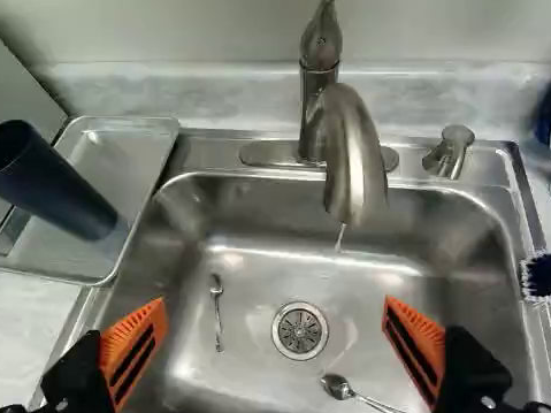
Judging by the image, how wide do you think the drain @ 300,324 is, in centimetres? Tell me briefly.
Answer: Width-wise, the drain @ 300,324 comes in at 11.3cm.
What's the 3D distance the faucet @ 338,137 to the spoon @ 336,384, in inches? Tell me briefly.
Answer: The distance separating the faucet @ 338,137 and the spoon @ 336,384 is roughly 17.5in.
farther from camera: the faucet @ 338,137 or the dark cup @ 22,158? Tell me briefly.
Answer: For the faucet @ 338,137 versus the dark cup @ 22,158, the deeper object is the dark cup.
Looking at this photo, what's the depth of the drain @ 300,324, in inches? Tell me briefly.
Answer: In this image, the depth of the drain @ 300,324 is roughly 21.9in.
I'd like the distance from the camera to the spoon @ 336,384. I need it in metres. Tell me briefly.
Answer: The spoon @ 336,384 has a depth from the camera of 0.494m.
